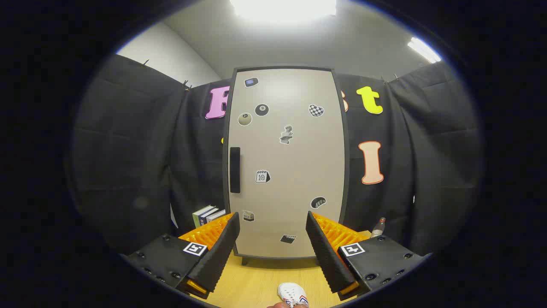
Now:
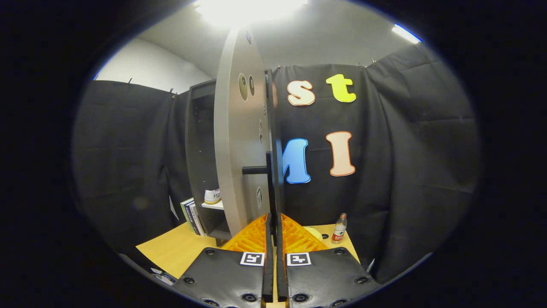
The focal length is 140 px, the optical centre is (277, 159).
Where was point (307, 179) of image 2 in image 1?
hidden
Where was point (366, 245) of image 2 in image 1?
hidden
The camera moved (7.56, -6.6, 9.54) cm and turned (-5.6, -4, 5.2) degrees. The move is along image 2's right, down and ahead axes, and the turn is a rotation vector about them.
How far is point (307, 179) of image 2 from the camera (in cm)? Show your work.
In image 1: hidden, so can't triangulate
Depth ≈ 59.7 cm
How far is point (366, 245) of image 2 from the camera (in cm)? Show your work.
In image 1: hidden, so can't triangulate
Depth ≈ 52.8 cm
